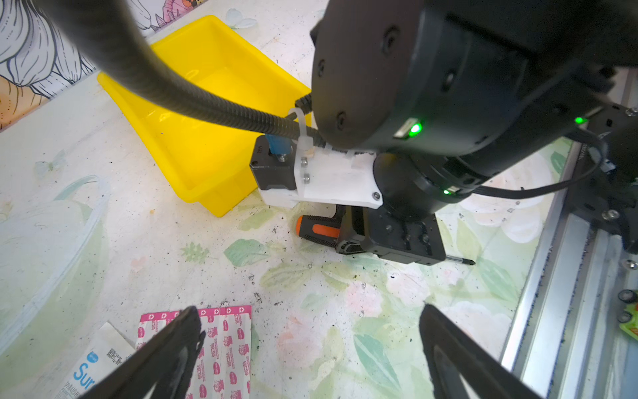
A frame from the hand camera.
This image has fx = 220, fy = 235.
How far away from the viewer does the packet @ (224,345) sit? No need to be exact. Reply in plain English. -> Along the camera's viewing axis, the packet @ (224,345) is 224 millimeters out.
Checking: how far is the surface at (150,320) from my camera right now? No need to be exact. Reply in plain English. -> Seen from the camera, the surface at (150,320) lies at a depth of 237 millimeters.
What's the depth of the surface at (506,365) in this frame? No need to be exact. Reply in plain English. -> Along the camera's viewing axis, the surface at (506,365) is 209 millimeters out.
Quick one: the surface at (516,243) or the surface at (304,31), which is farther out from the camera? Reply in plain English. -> Between the surface at (304,31) and the surface at (516,243), the greater distance from the camera belongs to the surface at (304,31).
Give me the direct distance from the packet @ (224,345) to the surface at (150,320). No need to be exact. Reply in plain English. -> In the real scene, the packet @ (224,345) and the surface at (150,320) are separated by 86 millimeters, point to point.
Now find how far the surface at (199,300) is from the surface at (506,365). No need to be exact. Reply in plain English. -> Between the surface at (506,365) and the surface at (199,300), the distance is 309 millimeters.
